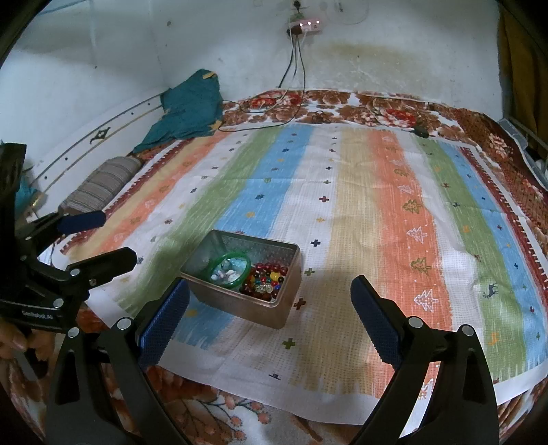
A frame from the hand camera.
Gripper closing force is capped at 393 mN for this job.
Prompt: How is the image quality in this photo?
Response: Fairly sharp and evenly lit

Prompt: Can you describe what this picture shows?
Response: A black gripper with blue-padded fingers reaches over a bed-like surface covered with a colourful striped cloth, where a small box holds beads and a green round item, with another dark gripper at the left.

Prompt: what depth is the spot at pixel x=237, y=47 at
Report lengths in meters.
Response: 0.837

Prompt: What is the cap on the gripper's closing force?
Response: 393 mN

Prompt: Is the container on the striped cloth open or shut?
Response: It is open, with its contents showing.

Prompt: By what amount is the spot at pixel x=294, y=119 deeper than the spot at pixel x=242, y=174? Report lengths in meters.
Response: 0.273

